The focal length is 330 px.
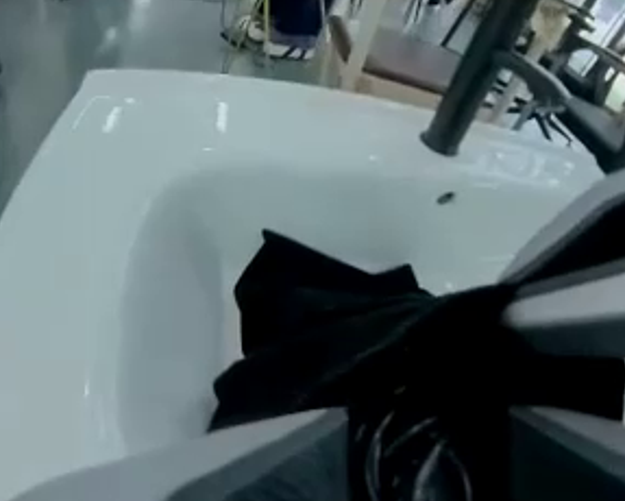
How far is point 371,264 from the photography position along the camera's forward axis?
0.369m

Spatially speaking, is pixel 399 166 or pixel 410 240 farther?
pixel 410 240

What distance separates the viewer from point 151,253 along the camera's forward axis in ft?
0.686

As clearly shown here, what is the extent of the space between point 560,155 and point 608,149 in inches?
20.35

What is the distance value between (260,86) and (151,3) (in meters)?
2.221

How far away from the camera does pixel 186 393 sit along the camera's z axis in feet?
0.586

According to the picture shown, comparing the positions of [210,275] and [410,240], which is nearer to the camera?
[210,275]

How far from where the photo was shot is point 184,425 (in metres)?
0.160

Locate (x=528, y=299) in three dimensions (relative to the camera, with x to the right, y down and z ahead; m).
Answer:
(0.084, 0.020, 0.110)

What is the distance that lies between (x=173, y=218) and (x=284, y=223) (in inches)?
4.13

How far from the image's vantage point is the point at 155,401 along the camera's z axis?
6.34 inches

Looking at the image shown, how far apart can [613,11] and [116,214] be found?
221.17 inches

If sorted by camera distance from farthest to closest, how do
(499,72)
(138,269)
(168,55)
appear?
(168,55)
(499,72)
(138,269)

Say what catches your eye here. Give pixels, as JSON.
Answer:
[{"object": "coiled black cord", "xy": [406, 456]}]

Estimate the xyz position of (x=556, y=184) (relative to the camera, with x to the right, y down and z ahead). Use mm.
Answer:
(315, -92, 349)

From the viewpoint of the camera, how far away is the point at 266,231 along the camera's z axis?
31.3cm

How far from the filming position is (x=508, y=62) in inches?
8.92

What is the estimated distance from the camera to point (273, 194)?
0.952ft
